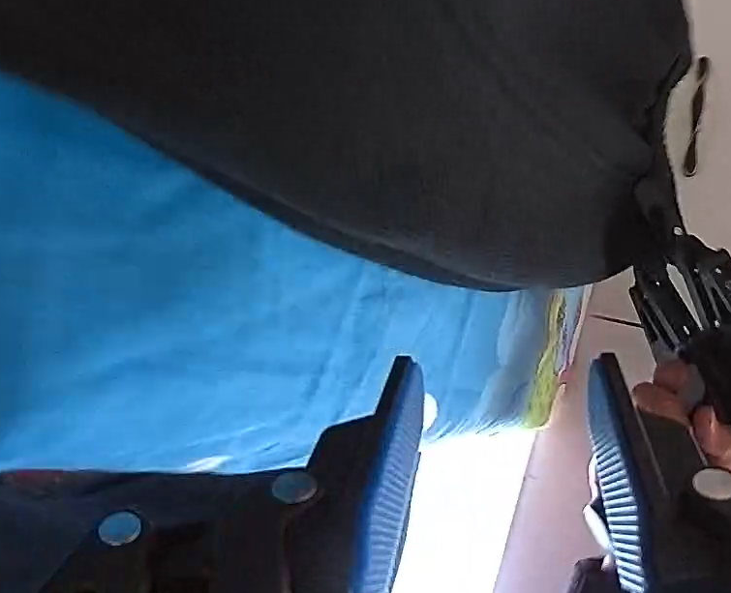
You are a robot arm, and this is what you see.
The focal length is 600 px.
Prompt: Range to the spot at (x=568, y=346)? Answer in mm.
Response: Around 463 mm.

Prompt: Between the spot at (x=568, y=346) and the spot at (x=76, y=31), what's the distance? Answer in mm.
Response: Around 450 mm.

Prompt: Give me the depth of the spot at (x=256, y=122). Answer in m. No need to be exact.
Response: Around 0.10 m.

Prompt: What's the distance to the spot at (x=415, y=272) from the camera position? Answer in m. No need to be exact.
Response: Around 0.19 m.

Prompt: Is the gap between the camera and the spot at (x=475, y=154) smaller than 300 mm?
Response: Yes.

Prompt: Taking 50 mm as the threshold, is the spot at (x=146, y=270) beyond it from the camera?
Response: Yes.

